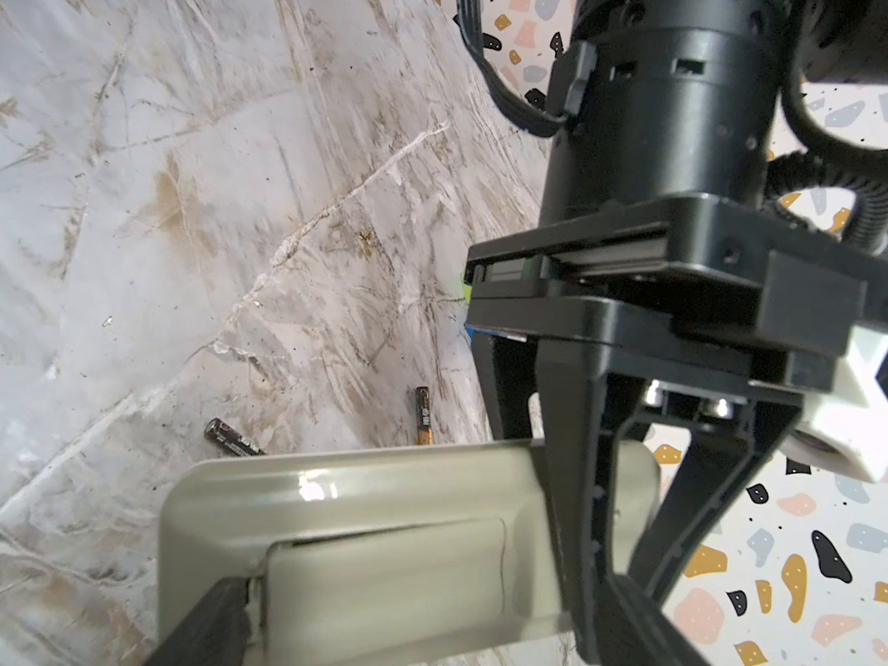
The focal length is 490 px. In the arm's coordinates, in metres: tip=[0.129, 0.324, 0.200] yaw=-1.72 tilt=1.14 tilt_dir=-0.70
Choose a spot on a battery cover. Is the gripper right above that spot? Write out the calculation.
Battery cover: at (387, 575)
Where the gripper would land: (343, 597)
Error right in the picture ≈ 0.008 m
Error up in the picture ≈ 0.004 m
Picture right, in the arm's axes = (cos(yaw), sin(yaw)) = (cos(-1.72), sin(-1.72)) = (-0.149, -0.989)
Picture up, in the arm's axes = (-sin(yaw), cos(yaw)) = (0.989, -0.149)
Move = error right · picture right + error up · picture up = 0.008 · (-0.149, -0.989) + 0.004 · (0.989, -0.149) = (0.003, -0.009) m
Goal = tip + move = (0.129, 0.324) + (0.003, -0.009) = (0.132, 0.315) m
Length of the move = √(0.003² + (-0.009)²) = 0.009 m
Lined up (within 0.02 m)? 0.009 < 0.02, so yes
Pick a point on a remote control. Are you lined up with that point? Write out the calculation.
Remote control: at (342, 492)
Where the gripper would land: (343, 597)
Error right in the picture ≈ -0.006 m
Error up in the picture ≈ 0.020 m
Picture right, in the arm's axes = (cos(yaw), sin(yaw)) = (cos(-1.72), sin(-1.72)) = (-0.149, -0.989)
Picture up, in the arm's axes = (-sin(yaw), cos(yaw)) = (0.989, -0.149)
Move = error right · picture right + error up · picture up = -0.006 · (-0.149, -0.989) + 0.020 · (0.989, -0.149) = (0.021, 0.003) m
Goal = tip + move = (0.129, 0.324) + (0.021, 0.003) = (0.150, 0.327) m
Length of the move = √(0.021² + 0.003²) = 0.021 m
Lined up (within 0.02 m)? 0.021 ≥ 0.02, so no
